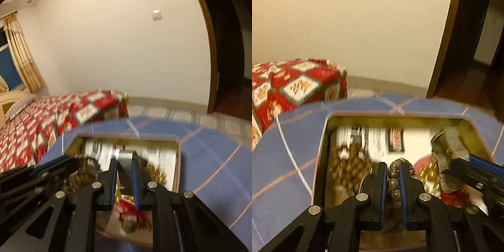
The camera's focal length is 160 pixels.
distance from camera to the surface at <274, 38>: 1.112 metres.
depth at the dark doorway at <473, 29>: 1.919 metres.
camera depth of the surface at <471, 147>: 0.192 metres.
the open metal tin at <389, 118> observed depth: 0.193 metres.
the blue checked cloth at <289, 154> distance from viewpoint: 0.181 metres.
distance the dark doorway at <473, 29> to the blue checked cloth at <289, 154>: 3.001 metres.
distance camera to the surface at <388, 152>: 0.199 metres.
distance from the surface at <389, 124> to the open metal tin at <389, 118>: 0.013 metres.
